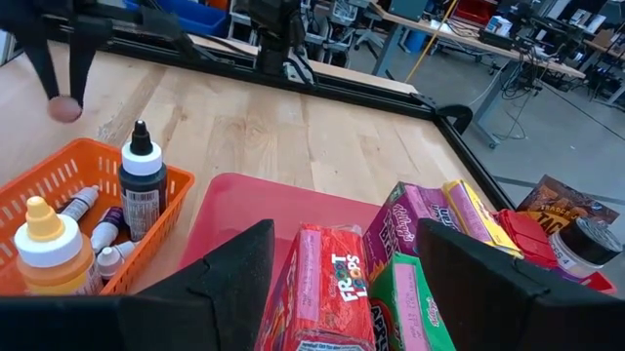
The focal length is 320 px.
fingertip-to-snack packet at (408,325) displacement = Right: 2 inches, down: 3 inches and forward: 1 inch
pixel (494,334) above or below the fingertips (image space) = Below
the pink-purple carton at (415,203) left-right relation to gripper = Right
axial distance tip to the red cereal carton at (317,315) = 1 inch
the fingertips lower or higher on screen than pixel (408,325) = Higher
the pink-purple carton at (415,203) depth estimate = 10 inches
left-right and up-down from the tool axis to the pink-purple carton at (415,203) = Right: 3 inches and down: 2 inches
